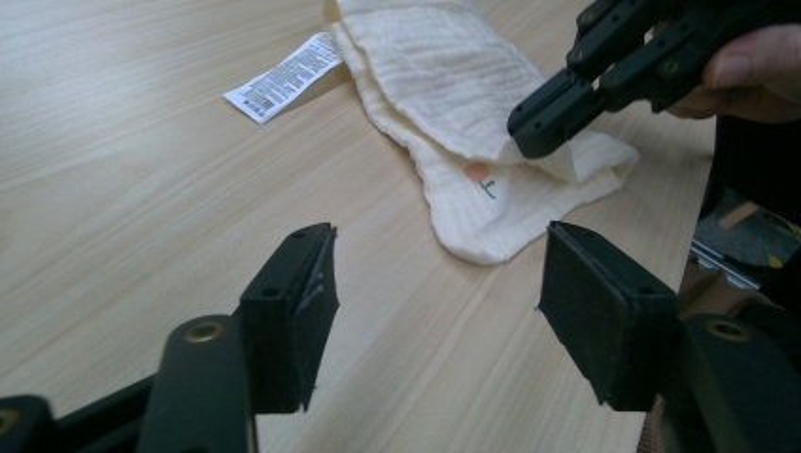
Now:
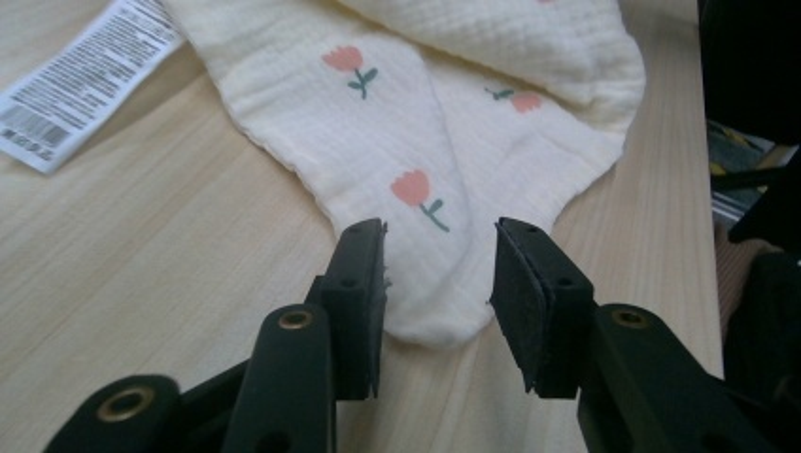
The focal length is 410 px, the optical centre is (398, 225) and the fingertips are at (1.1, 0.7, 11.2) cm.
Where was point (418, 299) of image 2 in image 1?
[467, 233]
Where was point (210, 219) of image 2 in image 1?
[346, 167]
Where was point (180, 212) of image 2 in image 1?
[330, 158]
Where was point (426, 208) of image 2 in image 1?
[483, 184]
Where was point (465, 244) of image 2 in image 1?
[504, 209]
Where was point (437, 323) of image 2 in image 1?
[476, 246]
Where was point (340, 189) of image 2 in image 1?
[434, 162]
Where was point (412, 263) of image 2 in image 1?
[468, 213]
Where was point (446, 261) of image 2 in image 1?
[489, 215]
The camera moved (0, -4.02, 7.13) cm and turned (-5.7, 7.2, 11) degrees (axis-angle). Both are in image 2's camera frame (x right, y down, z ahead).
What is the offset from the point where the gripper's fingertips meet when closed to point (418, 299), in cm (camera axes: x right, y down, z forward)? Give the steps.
In image 1: (467, 233)
Lens distortion: small
Without the rotation = (467, 233) rotated by (5.7, -7.2, -11) degrees = (412, 184)
Shift in y = 184 - 299 = -115 px
Pixels from centre = 184 - 225 = -41 px
Depth = (focal length * move down - pixels from centre * move ahead) / shift = (410 * (-4.02) - (-41) * 7.13) / (-115) = (-1648.2 - (-292.33)) / (-115) = -1355.87 / (-115) = 11.8 cm
Right of the camera = (x - centre x) * depth / focal length = (418 - 398) * 11.8 / 410 = 0.6 cm
Down from the camera = (y - centre y) * depth / focal length = (299 - 225) * 11.8 / 410 = 2.1 cm
Offset = (right, down, depth) - fingertips = (0.6, 2.1, 11.8) - (1.1, 0.7, 11.2) = (-0.5, 1.4, 0.6) cm
Would closing now pinch that exact spot? maybe
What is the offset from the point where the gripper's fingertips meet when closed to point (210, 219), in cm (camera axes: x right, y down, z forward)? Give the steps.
In image 1: (346, 167)
Lens distortion: small
Without the rotation = (346, 167) rotated by (5.7, -7.2, -11) degrees = (277, 139)
Shift in y = 139 - 219 = -80 px
Pixels from centre = 139 - 225 = -86 px
Depth = (focal length * move down - pixels from centre * move ahead) / shift = (410 * (-4.02) - (-86) * 7.13) / (-80) = (-1648.2 - (-613.18)) / (-80) = -1035.02 / (-80) = 12.9 cm
Right of the camera = (x - centre x) * depth / focal length = (210 - 398) * 12.9 / 410 = -5.9 cm
Down from the camera = (y - centre y) * depth / focal length = (219 - 225) * 12.9 / 410 = -0.2 cm
Offset = (right, down, depth) - fingertips = (-5.9, -0.2, 12.9) - (1.1, 0.7, 11.2) = (-7.0, -0.9, 1.7) cm
Would closing now pinch that exact spot? no
